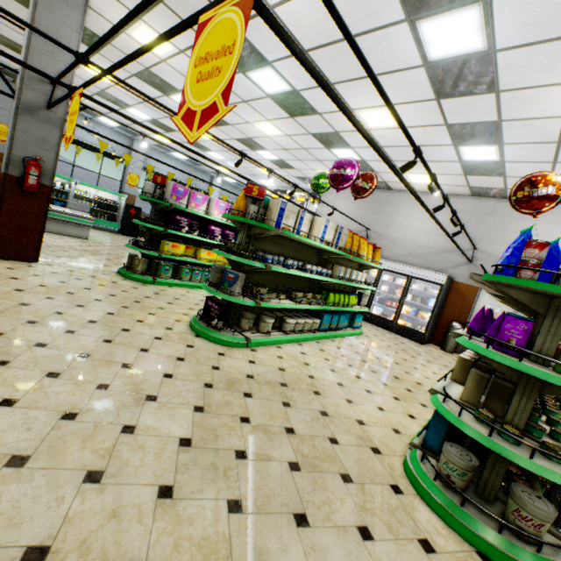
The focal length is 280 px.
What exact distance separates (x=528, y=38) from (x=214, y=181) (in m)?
17.3

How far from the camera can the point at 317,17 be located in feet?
13.4

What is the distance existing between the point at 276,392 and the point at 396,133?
646 cm

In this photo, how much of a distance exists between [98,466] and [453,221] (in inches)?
260

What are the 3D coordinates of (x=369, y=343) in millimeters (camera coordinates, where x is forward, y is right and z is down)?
(7051, 2236, 1575)

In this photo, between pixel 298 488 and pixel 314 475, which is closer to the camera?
pixel 298 488

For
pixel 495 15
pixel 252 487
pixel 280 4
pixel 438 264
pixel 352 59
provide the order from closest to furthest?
pixel 252 487 → pixel 495 15 → pixel 280 4 → pixel 352 59 → pixel 438 264

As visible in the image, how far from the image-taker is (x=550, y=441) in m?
2.30

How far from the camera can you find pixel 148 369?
303 centimetres

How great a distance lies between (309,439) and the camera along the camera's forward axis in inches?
104

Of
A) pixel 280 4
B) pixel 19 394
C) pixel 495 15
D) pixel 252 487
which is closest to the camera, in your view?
pixel 252 487

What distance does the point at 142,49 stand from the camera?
2.35 m

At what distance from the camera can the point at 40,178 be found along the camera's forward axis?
532cm

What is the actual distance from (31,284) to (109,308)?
1.32 metres

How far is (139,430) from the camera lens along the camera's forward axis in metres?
2.16

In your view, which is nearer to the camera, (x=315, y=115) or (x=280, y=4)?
(x=280, y=4)

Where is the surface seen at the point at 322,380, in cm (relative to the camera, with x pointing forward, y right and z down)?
(402, 60, 144)

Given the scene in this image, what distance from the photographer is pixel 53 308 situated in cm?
382

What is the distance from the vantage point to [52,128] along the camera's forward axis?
17.2 feet

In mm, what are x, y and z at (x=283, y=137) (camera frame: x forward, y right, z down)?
(8781, 96, -4487)

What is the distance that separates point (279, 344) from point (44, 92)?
6.18 metres

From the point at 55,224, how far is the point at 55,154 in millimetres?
5259

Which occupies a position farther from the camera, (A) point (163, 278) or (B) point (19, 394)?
(A) point (163, 278)
